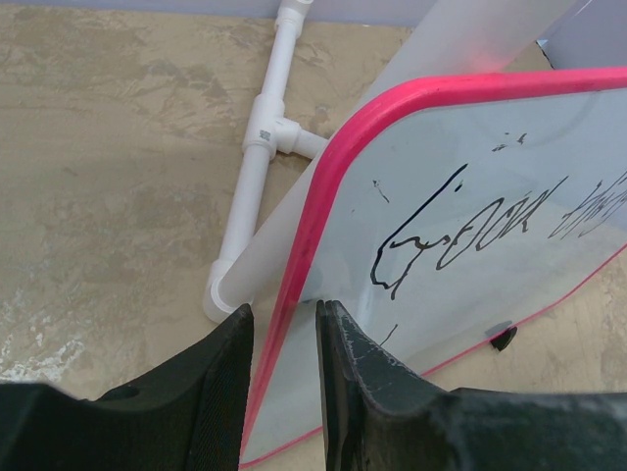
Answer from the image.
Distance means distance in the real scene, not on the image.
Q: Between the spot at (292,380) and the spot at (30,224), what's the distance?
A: 257 millimeters
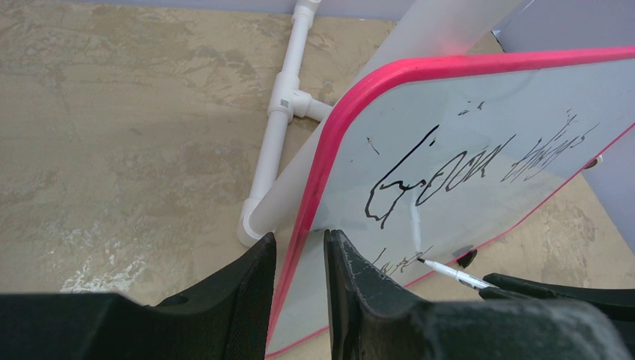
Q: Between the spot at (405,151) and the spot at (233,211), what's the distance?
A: 267 millimeters
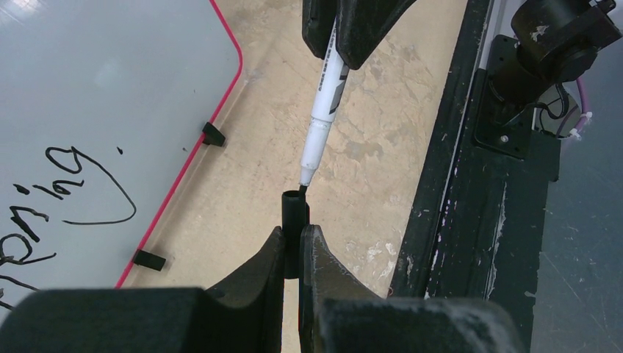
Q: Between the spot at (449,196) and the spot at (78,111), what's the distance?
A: 366 millimeters
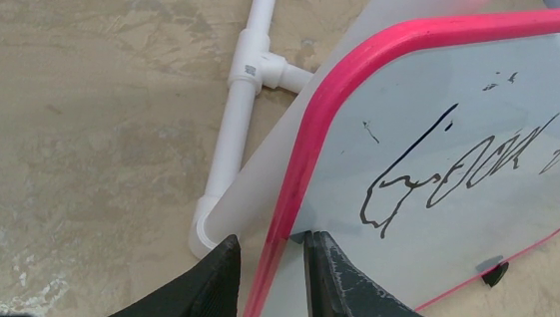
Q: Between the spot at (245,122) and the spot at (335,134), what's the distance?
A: 302 millimeters
